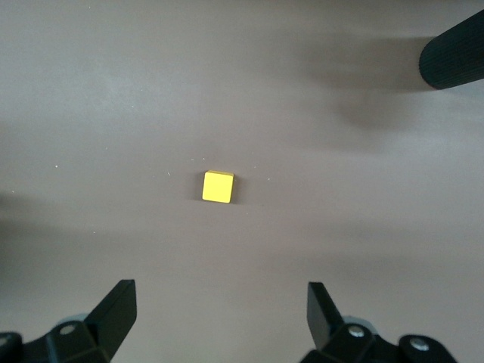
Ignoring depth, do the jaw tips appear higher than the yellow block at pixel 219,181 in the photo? No.
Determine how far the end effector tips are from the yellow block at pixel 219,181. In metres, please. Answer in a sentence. I estimate 0.360 m.
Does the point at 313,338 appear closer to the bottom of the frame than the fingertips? Yes.
